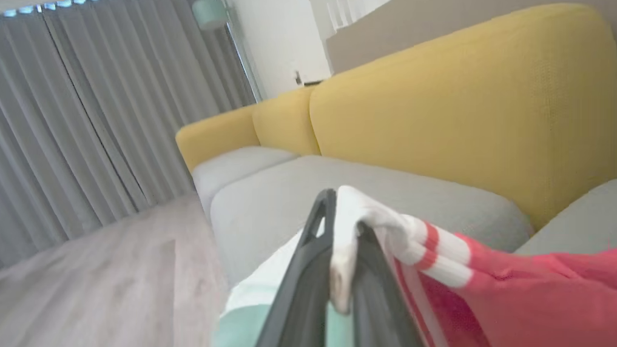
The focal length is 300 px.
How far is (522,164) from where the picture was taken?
1.890 ft

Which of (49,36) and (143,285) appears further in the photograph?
(49,36)

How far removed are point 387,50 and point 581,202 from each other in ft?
3.344

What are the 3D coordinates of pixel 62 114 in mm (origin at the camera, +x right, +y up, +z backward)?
(-2250, 542, -2834)

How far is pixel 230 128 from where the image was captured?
2557 mm

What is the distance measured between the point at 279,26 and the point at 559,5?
1.861 meters

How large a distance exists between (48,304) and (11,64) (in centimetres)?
226.5

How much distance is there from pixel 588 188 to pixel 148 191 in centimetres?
343.8

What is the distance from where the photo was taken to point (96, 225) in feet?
9.958

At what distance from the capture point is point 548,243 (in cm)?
37.4

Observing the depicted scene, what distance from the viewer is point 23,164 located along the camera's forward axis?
277.8 cm

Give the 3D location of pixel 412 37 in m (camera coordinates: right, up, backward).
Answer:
(0.406, 0.530, -1.118)

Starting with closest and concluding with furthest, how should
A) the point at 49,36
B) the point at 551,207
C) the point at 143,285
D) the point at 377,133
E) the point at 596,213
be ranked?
1. the point at 596,213
2. the point at 551,207
3. the point at 377,133
4. the point at 143,285
5. the point at 49,36

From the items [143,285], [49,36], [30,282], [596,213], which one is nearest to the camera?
[596,213]

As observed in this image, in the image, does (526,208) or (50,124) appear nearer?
(526,208)

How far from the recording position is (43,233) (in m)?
2.871

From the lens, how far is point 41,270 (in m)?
2.302

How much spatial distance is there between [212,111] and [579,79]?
3260mm

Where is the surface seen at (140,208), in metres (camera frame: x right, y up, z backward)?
(-1.716, -0.364, -3.165)

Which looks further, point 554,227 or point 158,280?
point 158,280

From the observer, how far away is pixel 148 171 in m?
3.158

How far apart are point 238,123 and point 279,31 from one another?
819 millimetres

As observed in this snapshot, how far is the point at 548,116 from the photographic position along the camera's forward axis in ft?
1.695
